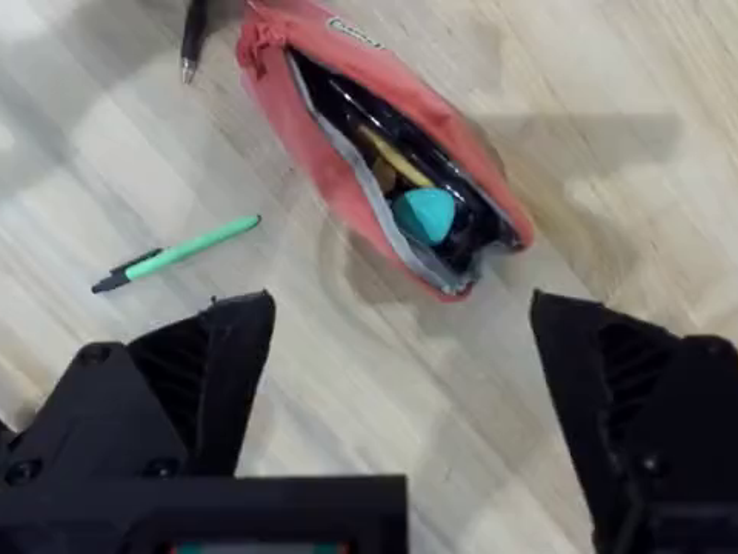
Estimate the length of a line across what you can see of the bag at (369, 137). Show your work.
True span ≈ 8.9 cm
Endpoints: (316, 184), (430, 86)
Span in the image = √((430 − 316)² + (184 − 86)²) = 150 px
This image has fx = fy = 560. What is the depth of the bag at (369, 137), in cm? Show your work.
Distance from the camera = focal length × true span / span in the image = 560 × 8.9 / 150 = 33.2 cm
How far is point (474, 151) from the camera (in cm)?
32.1
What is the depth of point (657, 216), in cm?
40.4
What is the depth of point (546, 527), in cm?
47.0
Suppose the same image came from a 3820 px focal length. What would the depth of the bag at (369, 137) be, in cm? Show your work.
Distance from the camera = focal length × true span / span in the image = 3820 × 8.9 / 150 = 226.7 cm
